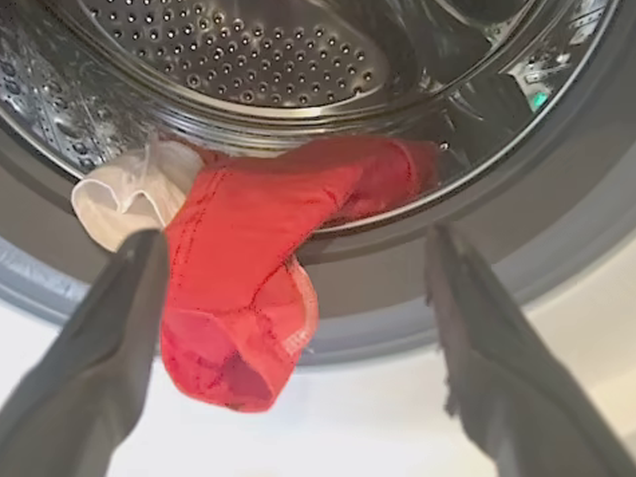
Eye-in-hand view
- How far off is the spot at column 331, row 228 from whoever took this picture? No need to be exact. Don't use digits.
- Thirteen inches.
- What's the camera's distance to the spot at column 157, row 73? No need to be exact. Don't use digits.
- Twenty-four inches.
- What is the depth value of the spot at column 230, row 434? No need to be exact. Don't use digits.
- Thirteen inches.
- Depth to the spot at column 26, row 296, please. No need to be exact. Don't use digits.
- Eleven inches.
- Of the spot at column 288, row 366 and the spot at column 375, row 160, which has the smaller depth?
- The spot at column 288, row 366.
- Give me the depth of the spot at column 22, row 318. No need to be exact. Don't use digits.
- Eleven inches.
